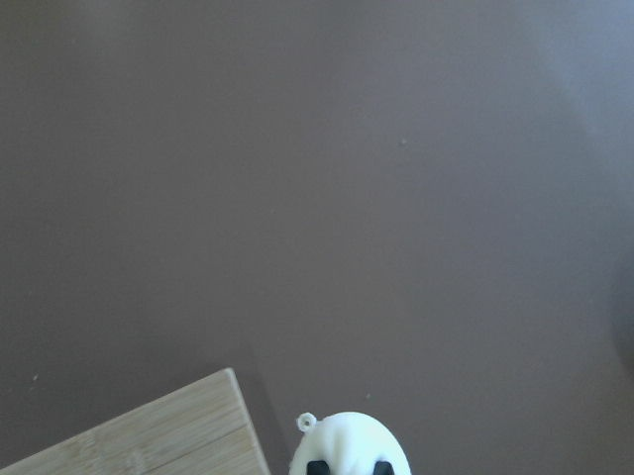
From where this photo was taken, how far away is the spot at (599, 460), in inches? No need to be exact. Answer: The depth is 11 inches.
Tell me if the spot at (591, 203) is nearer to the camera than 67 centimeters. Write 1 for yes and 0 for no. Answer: 1
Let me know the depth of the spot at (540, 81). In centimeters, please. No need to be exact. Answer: It's roughly 36 centimeters from the lens.
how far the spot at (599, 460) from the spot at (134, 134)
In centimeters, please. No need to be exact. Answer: Roughly 37 centimeters.
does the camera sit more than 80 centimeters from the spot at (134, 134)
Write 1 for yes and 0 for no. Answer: 0
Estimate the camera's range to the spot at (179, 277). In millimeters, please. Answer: About 297 millimeters.
